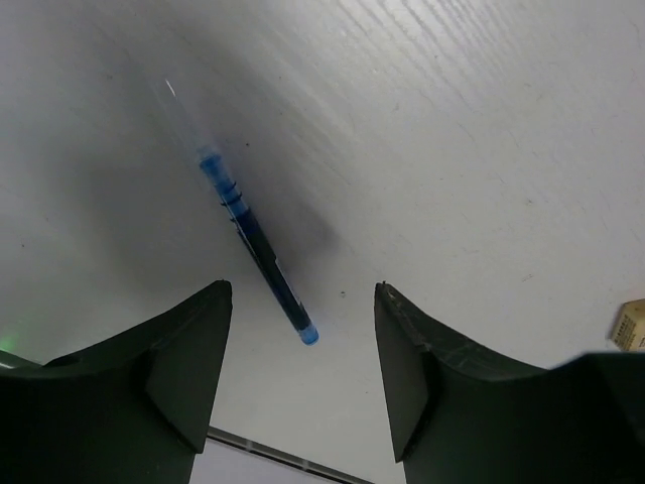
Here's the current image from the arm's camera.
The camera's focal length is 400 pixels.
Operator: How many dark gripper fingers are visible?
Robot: two
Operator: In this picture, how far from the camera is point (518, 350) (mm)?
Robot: 243
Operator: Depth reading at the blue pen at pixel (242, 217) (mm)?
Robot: 164
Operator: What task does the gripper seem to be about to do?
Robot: pick up the pen
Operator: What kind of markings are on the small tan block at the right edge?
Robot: dark printed markings
